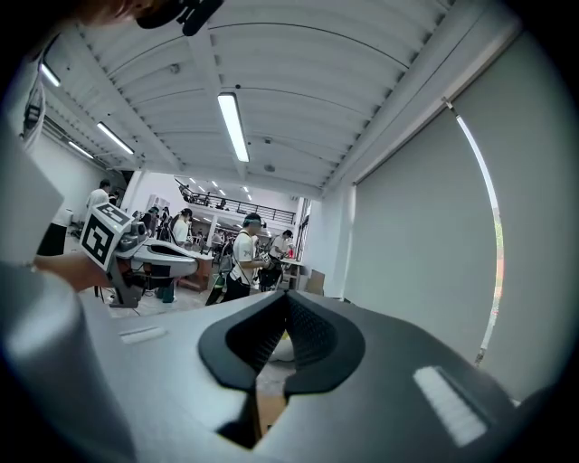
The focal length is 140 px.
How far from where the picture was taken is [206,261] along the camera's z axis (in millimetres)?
2631

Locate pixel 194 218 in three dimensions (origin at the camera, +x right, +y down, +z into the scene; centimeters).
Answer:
(-341.5, -30.0, 438.3)

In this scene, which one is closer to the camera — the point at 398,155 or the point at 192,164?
the point at 398,155

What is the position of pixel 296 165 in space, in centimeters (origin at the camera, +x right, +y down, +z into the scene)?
(13.6, -120.5, 257.9)

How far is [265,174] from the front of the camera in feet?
10.352

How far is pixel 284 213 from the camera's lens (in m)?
4.689

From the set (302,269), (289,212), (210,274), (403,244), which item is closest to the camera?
(403,244)

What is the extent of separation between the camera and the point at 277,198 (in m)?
4.648

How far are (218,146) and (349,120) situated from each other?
2329 millimetres

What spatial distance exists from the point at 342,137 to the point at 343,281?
211.0cm

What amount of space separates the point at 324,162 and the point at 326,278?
2.050 meters

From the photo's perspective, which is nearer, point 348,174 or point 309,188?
point 348,174

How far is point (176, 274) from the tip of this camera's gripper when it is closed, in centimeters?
18.6

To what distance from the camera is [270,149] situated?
87.17 inches

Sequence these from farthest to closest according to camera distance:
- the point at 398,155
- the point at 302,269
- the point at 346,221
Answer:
the point at 302,269 → the point at 346,221 → the point at 398,155

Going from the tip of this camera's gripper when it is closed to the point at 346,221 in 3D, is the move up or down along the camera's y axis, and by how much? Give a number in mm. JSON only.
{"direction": "up", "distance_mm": 142}

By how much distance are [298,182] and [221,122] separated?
6.777ft

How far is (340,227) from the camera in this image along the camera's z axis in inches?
80.80

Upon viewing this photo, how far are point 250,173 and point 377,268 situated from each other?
317.5cm

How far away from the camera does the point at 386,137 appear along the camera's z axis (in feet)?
3.873

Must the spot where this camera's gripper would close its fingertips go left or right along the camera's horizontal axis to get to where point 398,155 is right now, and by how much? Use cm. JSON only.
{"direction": "right", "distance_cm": 121.9}

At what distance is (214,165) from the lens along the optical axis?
2.992 meters

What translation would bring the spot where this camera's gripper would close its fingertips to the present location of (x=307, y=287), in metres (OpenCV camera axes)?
(0.404, 1.306, 2.806)

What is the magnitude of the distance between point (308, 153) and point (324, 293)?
2.369 m

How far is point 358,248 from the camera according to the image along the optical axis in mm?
1761

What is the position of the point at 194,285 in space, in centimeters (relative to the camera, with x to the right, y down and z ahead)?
(-202.0, 124.5, 243.1)

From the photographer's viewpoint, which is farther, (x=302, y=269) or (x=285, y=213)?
(x=285, y=213)
